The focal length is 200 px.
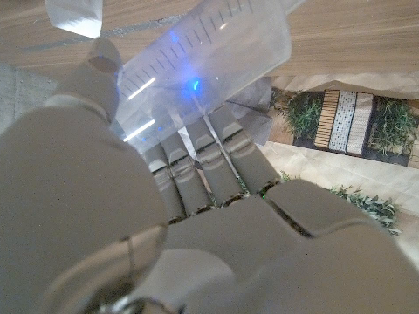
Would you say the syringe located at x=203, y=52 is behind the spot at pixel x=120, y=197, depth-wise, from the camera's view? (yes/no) yes
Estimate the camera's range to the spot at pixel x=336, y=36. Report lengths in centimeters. 31.3 centimeters
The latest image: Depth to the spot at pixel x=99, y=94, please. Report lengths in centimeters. 7.6 centimeters
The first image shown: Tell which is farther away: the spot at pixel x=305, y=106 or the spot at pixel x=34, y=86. the spot at pixel x=34, y=86
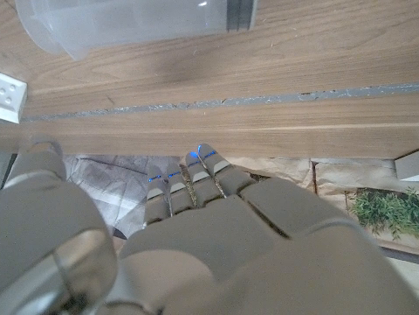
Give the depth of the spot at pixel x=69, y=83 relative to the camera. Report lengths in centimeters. 28.4 centimeters
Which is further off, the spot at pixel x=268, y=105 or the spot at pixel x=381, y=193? the spot at pixel x=381, y=193
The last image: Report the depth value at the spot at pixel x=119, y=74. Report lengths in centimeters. 26.3 centimeters
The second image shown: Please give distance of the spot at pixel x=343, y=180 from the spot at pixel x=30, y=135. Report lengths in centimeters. 84.5 centimeters
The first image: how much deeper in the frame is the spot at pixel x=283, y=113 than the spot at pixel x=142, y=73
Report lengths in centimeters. 36.9 centimeters
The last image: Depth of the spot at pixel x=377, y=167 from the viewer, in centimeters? 51.1 centimeters
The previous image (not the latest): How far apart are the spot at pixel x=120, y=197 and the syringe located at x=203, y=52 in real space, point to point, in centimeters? 8.3 centimeters
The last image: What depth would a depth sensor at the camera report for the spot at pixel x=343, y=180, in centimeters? 51.2 centimeters
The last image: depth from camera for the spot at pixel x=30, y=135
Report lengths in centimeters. 50.6 centimeters
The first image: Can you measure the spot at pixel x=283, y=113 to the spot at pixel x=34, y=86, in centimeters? 83.8 centimeters
